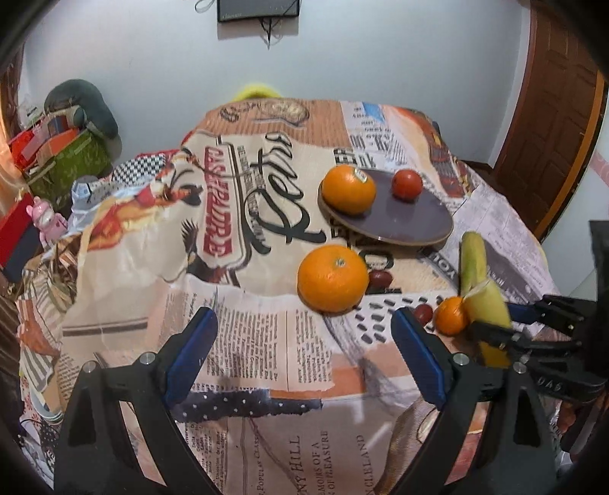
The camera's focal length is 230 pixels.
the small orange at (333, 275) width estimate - 6.2 centimeters
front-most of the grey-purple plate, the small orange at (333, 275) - the small orange
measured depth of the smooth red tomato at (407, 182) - 31.0 centimeters
